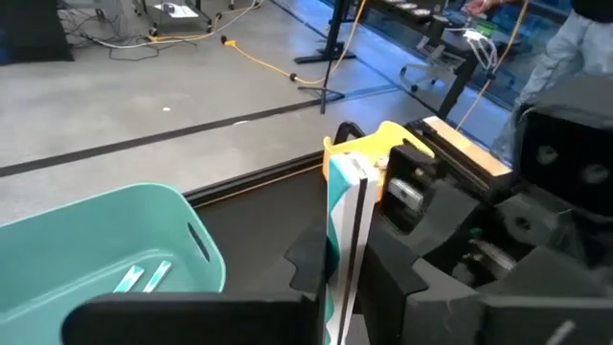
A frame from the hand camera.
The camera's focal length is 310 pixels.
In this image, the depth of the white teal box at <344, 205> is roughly 7.4 centimeters.
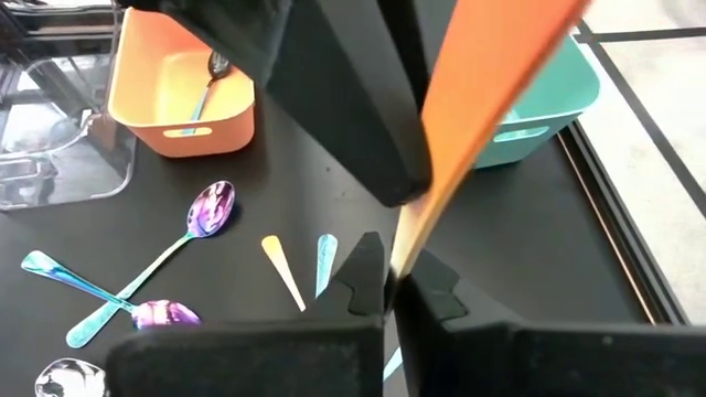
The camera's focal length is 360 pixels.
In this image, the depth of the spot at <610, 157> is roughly 153.5 centimeters.
